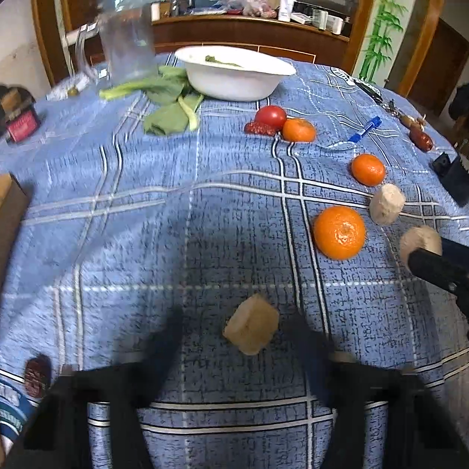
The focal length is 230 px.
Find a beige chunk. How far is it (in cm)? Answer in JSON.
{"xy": [252, 329], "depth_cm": 10.4}
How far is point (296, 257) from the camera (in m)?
0.147
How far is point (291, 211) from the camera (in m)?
0.164
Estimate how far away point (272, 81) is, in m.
0.207
